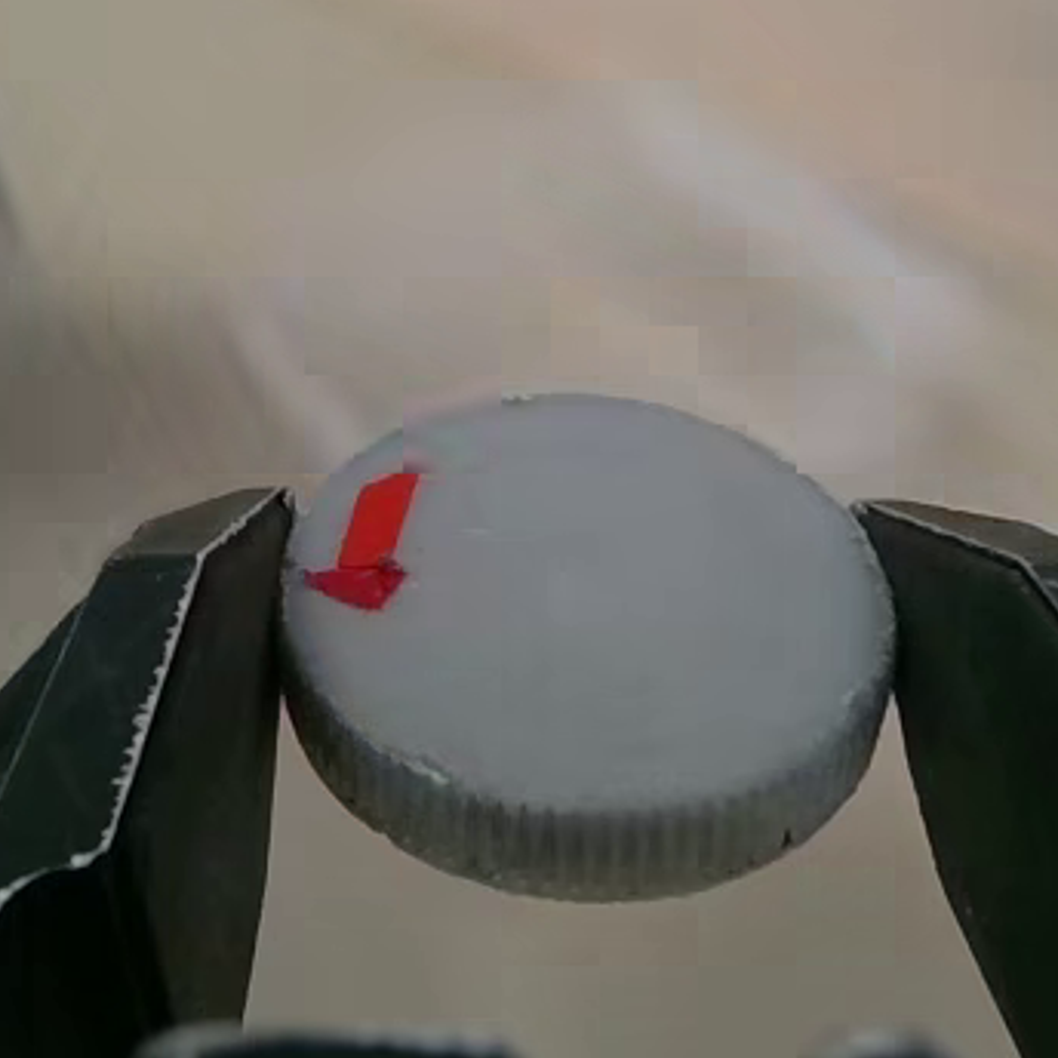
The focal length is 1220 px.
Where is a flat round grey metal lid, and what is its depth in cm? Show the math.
Location: (588, 635)
Endpoints: (284, 647), (893, 647)
Apparent span = 893 - 284 = 609 px
Actual span: about 4.5 cm
Depth = focal length * actual span / apparent span = 1220 * 4.5 / 609 = 9.0 cm
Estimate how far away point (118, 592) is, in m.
0.08
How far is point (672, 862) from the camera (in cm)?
7.9
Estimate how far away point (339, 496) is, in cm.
10.3
